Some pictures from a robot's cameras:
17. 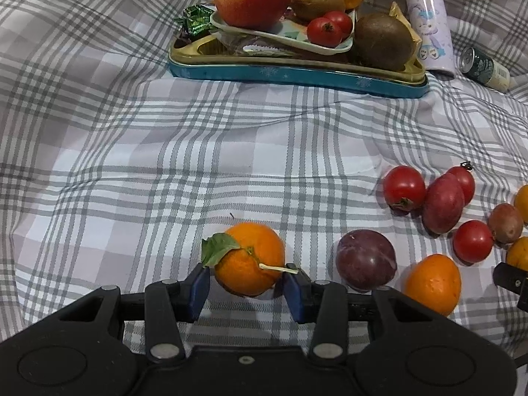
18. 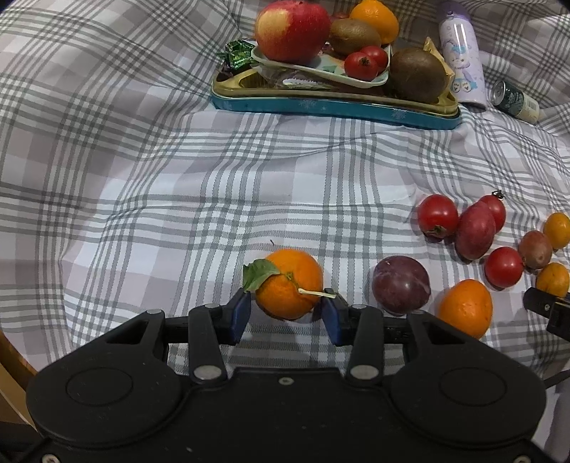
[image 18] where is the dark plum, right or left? Right.
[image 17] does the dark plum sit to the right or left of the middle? Right.
